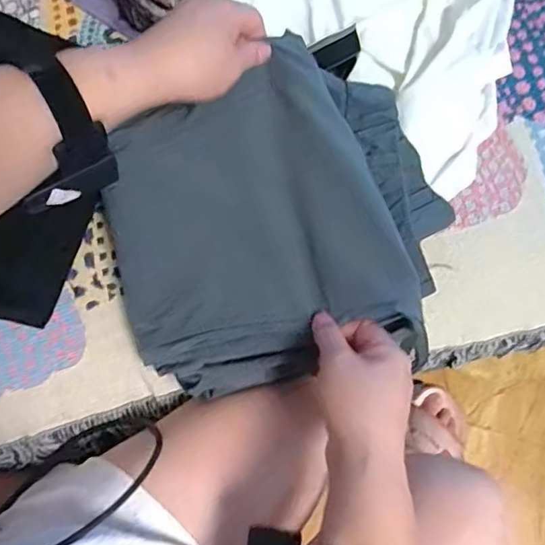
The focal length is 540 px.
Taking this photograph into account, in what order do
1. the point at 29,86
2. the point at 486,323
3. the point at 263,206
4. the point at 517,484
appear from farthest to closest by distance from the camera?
the point at 517,484 > the point at 486,323 > the point at 263,206 > the point at 29,86

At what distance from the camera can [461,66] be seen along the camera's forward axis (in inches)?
19.10

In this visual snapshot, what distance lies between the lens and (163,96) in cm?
34.5

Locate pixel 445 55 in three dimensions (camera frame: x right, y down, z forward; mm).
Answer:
(154, -194, 480)

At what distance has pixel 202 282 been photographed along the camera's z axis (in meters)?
0.430

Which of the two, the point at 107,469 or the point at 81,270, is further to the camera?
the point at 81,270

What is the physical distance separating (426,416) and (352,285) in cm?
51.4

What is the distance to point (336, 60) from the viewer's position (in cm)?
49.6

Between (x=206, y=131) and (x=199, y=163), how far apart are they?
2.6 cm

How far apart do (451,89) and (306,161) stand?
0.168 metres

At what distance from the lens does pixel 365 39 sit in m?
0.517

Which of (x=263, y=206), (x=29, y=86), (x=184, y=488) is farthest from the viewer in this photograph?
(x=263, y=206)

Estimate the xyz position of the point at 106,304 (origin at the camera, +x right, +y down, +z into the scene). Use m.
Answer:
(-0.146, 0.028, 0.470)

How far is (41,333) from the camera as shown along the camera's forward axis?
46.0 cm

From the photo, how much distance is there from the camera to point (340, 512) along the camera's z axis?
306 millimetres

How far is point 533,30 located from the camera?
0.555 meters

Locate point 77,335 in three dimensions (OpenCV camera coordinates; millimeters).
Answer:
(-168, 54, 462)

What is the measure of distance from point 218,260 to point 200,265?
15mm

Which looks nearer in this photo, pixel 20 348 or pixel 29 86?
pixel 29 86

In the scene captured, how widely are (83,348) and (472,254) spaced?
14.06 inches

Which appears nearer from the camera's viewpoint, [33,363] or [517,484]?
[33,363]

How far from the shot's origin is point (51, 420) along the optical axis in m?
0.459

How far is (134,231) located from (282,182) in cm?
12.8
